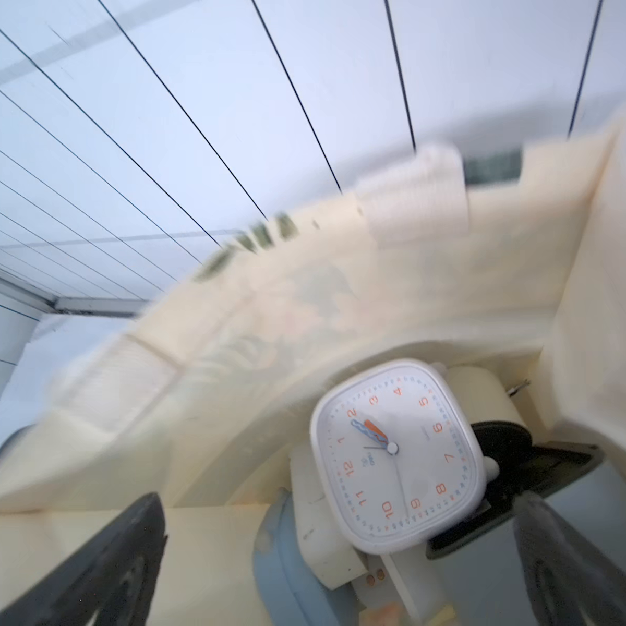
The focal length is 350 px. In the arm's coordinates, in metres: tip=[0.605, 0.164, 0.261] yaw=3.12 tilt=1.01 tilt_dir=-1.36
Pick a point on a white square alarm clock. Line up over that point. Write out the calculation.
White square alarm clock: pixel (399, 455)
Spot straight below the gripper: (404, 516)
Error right in the picture: about -0.001 m
Error up in the picture: about 0.026 m
Picture right, in the arm's axes = (cos(yaw), sin(yaw)) = (cos(3.12), sin(3.12)) = (-1.000, 0.022)
Picture up, in the arm's axes = (-sin(yaw), cos(yaw)) = (-0.022, -1.000)
Move = error right * picture right + error up * picture up = -0.001 * (-1.000, 0.022) + 0.026 * (-0.022, -1.000) = (0.000, -0.026) m
New position = tip + move = (0.605, 0.164) + (0.000, -0.026) = (0.605, 0.138) m
Distance to move = sqrt(0.000^2 + (-0.026)^2) = 0.026 m
Lined up before moving (within 0.02 m)? 0.026 >= 0.02, so no
